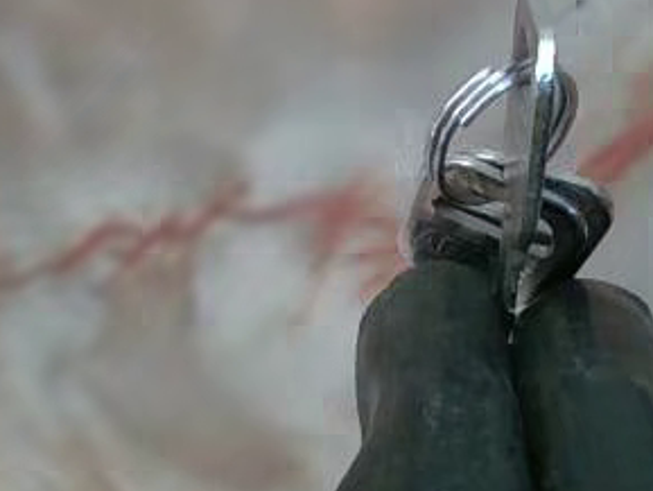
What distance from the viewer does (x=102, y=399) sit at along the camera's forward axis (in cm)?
24.9

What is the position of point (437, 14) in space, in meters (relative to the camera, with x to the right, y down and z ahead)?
(0.017, -0.036, 0.143)

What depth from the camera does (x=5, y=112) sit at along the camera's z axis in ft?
0.69

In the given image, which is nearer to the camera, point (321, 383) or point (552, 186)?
point (552, 186)

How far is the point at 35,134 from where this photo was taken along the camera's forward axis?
0.686ft

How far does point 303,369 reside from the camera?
201mm

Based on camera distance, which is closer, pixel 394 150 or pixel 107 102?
pixel 394 150

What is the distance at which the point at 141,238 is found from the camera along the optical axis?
208 millimetres

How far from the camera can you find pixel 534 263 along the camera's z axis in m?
0.09

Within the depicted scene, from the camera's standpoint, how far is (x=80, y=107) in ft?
0.65

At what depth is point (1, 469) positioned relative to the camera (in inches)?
11.86

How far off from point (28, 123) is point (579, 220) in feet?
0.48

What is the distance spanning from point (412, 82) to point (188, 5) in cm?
4.4

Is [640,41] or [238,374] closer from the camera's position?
[640,41]

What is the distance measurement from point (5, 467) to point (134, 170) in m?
0.15

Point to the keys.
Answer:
[511,186]

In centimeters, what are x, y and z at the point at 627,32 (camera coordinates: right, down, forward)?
(4.3, -3.0, 12.9)

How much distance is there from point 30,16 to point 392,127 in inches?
3.17
